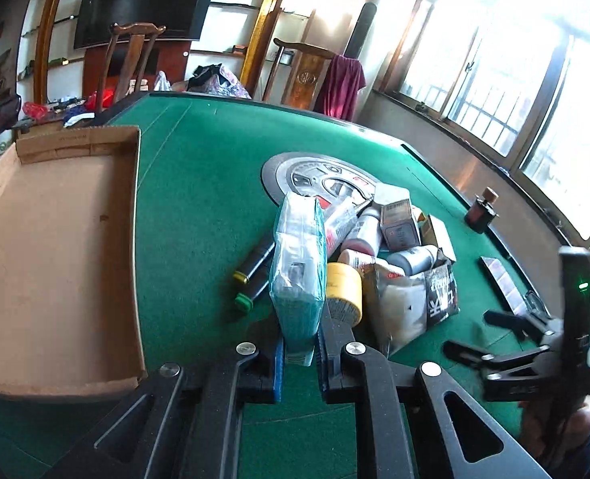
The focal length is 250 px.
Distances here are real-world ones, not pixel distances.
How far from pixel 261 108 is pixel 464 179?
122.2 cm

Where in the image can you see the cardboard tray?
[60, 258]

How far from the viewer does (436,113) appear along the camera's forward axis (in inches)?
55.48

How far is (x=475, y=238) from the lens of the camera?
39.5 centimetres

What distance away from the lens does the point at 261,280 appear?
17.8 centimetres

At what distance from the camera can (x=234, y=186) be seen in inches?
10.86

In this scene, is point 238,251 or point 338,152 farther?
point 338,152

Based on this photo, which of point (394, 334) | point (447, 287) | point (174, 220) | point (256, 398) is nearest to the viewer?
point (256, 398)

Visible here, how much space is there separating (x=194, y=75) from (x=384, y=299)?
204.7 centimetres

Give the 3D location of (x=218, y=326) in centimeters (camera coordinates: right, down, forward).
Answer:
(-5.0, 5.7, 15.2)

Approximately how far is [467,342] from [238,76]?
2331mm

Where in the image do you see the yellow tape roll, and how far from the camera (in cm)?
(343, 292), 15.6 cm

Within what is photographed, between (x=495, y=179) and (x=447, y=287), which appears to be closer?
(x=447, y=287)

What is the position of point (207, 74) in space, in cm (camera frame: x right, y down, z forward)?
(-64.5, -121.5, 145.5)

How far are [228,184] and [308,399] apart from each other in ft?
0.768

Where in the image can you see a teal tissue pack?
(299, 270)

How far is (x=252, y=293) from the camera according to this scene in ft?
0.554

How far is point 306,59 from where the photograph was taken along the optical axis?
106.7 cm

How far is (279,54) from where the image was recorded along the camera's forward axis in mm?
1045

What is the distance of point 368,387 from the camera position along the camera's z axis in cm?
6.0
